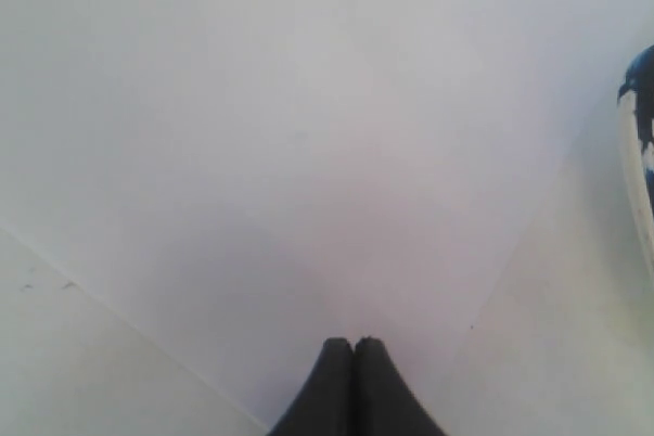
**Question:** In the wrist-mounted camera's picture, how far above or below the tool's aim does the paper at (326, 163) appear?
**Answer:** Approximately 1.6 inches up.

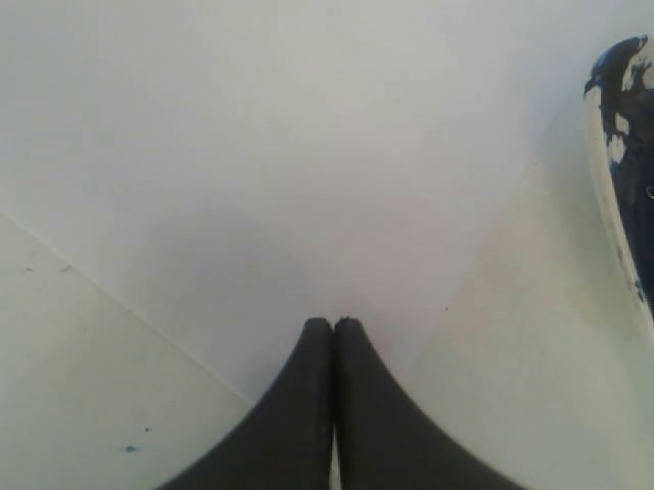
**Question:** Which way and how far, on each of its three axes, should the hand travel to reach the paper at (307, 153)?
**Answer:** You'd move 0.3 inches to the left, 1.6 inches up and 1.7 inches forward.

